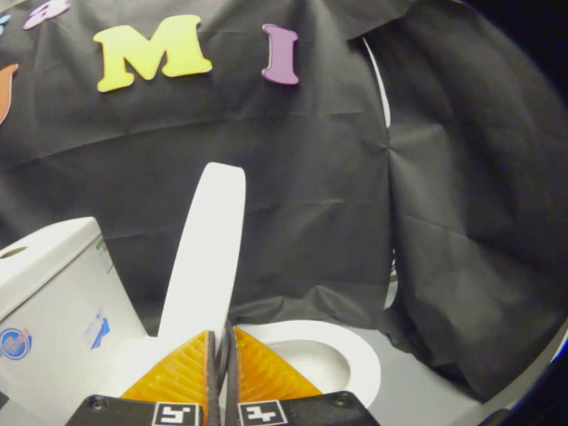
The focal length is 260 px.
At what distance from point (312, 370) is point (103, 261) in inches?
19.12

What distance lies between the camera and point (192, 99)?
740 mm

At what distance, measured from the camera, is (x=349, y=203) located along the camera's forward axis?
98.7 cm

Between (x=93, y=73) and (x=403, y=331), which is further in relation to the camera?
(x=403, y=331)

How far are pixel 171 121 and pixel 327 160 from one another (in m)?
0.58

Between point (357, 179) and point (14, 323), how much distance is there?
1028 mm

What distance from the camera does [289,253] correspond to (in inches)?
41.03

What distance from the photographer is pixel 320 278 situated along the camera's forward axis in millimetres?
1079

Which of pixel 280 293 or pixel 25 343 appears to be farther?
pixel 280 293

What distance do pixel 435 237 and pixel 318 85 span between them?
28.92 inches

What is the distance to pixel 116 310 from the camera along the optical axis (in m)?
0.35

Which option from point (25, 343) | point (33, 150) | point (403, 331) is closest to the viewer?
point (25, 343)

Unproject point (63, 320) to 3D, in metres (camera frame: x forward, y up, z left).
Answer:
(0.192, -0.148, 0.253)

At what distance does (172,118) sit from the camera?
736 mm

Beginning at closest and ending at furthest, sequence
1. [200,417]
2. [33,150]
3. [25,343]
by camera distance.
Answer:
[200,417], [25,343], [33,150]

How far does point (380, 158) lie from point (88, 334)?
1.02 m

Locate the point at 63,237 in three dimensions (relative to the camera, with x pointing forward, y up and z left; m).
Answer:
(0.247, -0.032, 0.292)

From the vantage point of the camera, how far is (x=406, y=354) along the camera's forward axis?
79.7 centimetres

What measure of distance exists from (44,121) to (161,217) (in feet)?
2.07

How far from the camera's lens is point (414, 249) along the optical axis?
82.7cm

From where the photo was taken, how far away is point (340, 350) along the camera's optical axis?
411mm

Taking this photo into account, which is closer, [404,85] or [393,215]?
[404,85]

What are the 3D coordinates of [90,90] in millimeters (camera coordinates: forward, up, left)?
(580, 511, 607)
